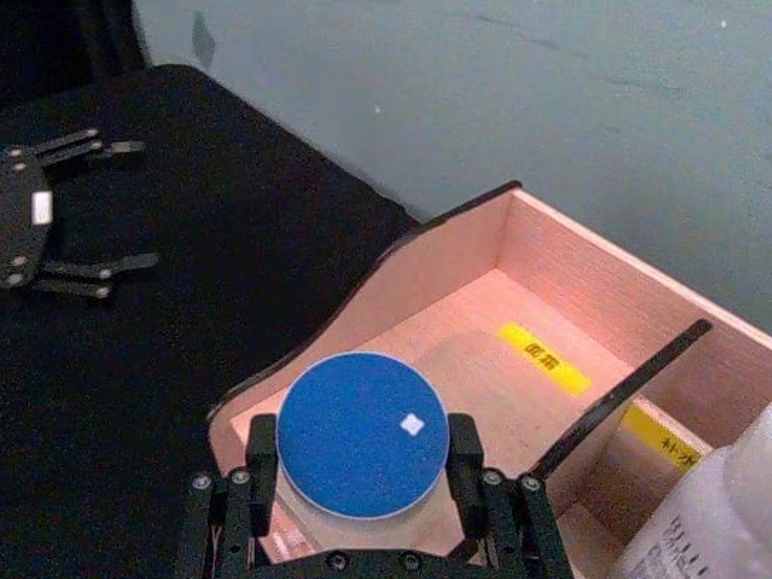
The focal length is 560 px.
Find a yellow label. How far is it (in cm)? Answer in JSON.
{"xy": [549, 363], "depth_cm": 27.2}
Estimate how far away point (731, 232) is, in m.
0.29
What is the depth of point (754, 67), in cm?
25.0
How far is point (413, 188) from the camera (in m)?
0.49
